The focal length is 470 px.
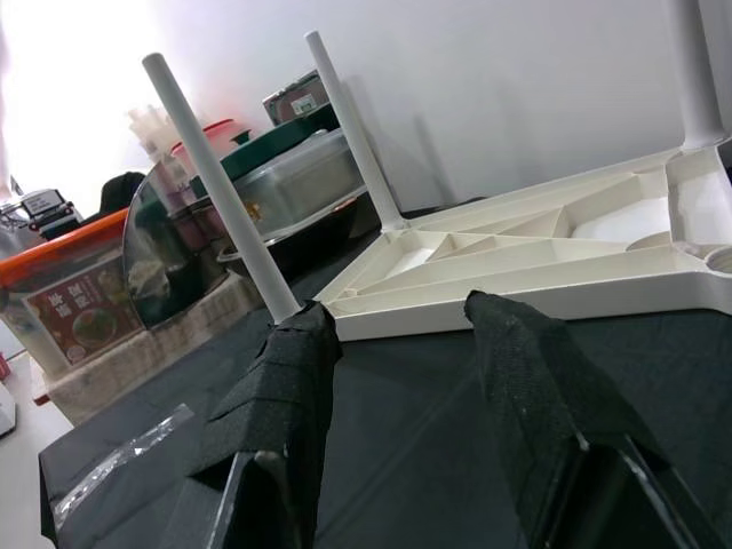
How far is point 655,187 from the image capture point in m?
0.544

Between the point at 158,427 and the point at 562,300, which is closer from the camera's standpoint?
the point at 562,300

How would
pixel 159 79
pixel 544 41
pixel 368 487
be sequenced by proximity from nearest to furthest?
pixel 368 487 → pixel 159 79 → pixel 544 41

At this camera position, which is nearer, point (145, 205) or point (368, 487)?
point (368, 487)

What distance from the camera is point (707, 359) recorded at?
0.301 meters

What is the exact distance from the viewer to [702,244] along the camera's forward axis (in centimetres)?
36.5

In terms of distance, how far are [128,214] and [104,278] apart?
0.504 feet

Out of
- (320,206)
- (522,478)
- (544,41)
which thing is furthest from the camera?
(320,206)

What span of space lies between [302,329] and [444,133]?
2.800ft

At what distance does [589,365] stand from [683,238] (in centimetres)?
42.1

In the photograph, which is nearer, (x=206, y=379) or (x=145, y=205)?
(x=206, y=379)

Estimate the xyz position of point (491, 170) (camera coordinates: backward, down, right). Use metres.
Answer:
(-0.852, -0.190, 0.225)

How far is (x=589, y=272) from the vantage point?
411mm

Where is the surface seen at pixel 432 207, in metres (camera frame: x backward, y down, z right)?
(-0.985, -0.141, 0.135)

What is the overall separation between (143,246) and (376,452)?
0.910 metres

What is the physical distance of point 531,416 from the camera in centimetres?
7.0

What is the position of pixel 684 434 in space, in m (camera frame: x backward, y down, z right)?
(-0.259, 0.090, 0.177)

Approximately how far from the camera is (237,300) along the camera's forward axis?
115.6 centimetres

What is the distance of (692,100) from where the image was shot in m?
0.551

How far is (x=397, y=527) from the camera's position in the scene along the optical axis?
0.279 meters

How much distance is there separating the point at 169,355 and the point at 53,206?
1.389 feet

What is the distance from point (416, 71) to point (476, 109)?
13.7 centimetres

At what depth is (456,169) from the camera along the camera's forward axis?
2.957ft
